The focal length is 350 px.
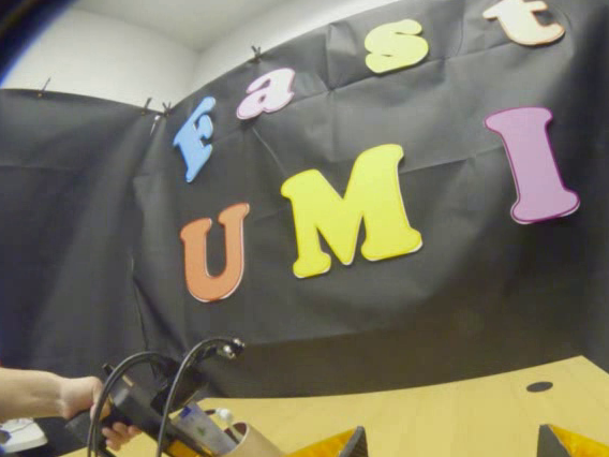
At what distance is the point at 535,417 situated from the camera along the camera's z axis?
346mm

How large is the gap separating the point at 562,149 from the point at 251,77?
125.9 centimetres

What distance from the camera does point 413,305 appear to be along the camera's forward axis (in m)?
0.703

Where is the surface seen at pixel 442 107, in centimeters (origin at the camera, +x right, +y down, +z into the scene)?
(32.1, -36.6, 80.1)

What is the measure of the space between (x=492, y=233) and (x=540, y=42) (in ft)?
2.252

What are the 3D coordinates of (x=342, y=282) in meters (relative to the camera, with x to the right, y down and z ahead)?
(0.091, 0.147, 0.825)

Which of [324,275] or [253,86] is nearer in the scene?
[324,275]

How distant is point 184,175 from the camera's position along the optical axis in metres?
1.402

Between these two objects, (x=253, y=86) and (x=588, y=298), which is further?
(x=253, y=86)

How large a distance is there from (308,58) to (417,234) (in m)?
0.939

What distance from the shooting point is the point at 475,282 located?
25.12 inches

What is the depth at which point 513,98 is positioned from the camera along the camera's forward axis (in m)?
0.685

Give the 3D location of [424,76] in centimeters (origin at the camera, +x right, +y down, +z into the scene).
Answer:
(29.1, -51.1, 88.1)

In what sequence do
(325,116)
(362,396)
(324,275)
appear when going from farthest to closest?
1. (325,116)
2. (324,275)
3. (362,396)

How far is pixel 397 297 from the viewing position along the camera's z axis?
72.8 centimetres

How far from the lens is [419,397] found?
605mm

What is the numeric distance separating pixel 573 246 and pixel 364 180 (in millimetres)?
530

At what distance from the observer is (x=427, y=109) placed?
2.713 feet

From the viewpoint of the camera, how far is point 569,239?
541 millimetres

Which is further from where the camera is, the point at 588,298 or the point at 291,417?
the point at 291,417

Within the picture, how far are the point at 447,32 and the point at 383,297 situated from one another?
37.17 inches

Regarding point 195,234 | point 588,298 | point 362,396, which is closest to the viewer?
point 588,298

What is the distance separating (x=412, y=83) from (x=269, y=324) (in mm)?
856
